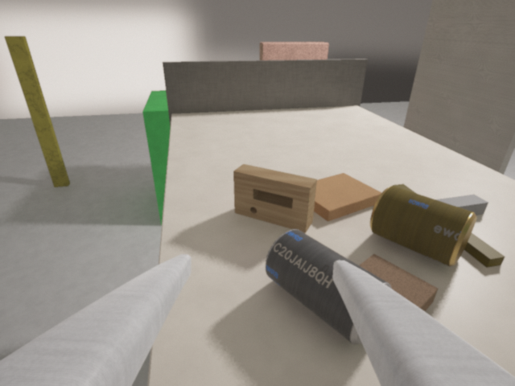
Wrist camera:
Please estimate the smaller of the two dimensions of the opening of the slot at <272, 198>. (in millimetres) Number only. 18
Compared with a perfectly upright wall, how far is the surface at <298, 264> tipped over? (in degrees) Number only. 46
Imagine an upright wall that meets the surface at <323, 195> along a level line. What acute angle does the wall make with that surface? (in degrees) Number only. 90
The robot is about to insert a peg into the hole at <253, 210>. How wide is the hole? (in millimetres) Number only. 12
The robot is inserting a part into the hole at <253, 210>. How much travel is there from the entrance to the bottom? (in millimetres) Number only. 10
